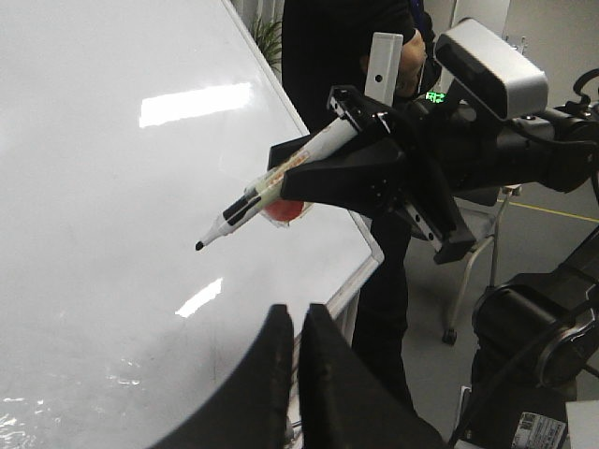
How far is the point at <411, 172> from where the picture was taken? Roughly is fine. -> About 30 centimeters from the camera.
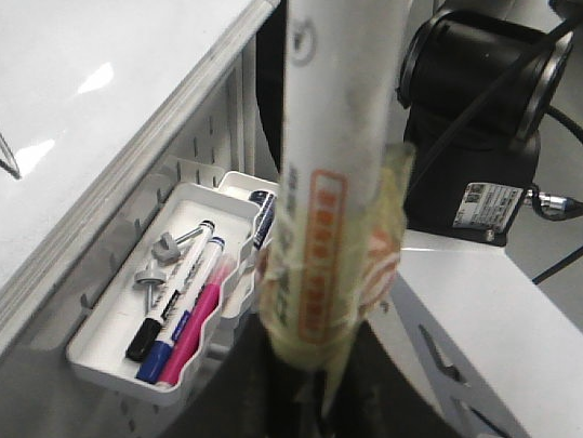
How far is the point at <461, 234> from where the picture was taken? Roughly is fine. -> About 42 centimeters from the camera.
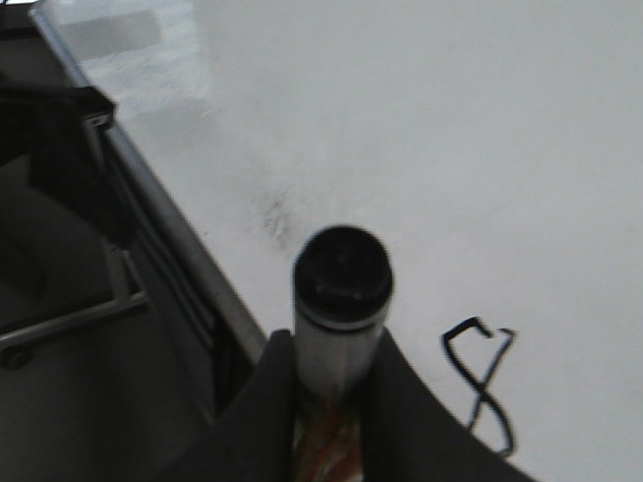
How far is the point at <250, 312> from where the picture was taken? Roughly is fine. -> About 38 centimeters from the camera.
